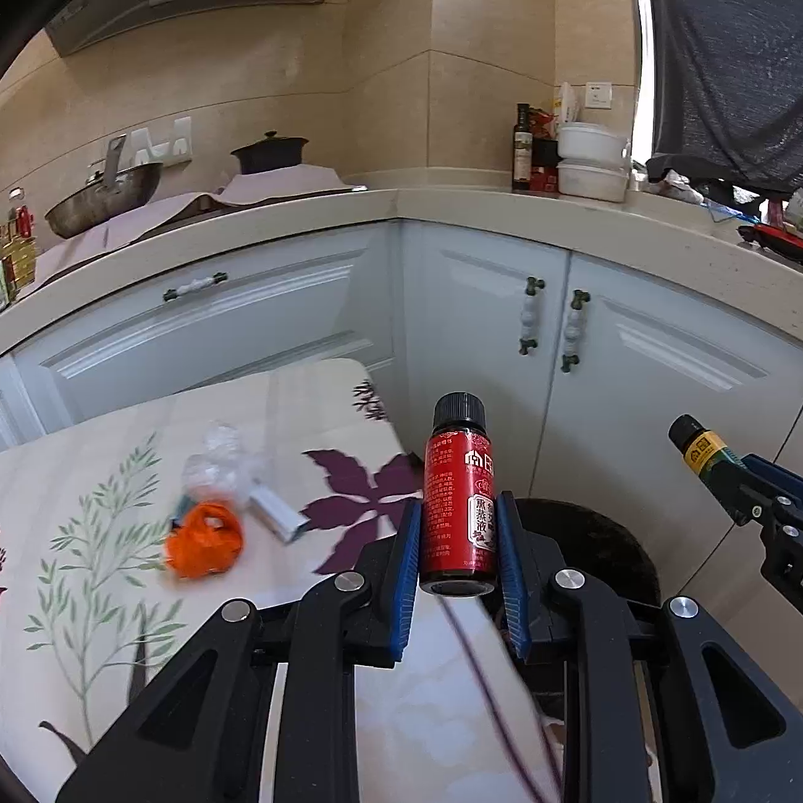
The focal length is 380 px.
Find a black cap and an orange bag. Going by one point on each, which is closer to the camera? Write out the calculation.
Black cap: at (458, 408), depth: about 13.5 cm
Orange bag: at (200, 547), depth: about 17.1 cm
Depths: 13.5 < 17.1
Closer: black cap
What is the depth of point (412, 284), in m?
0.75
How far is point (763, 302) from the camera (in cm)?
25.8
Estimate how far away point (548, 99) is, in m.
0.79
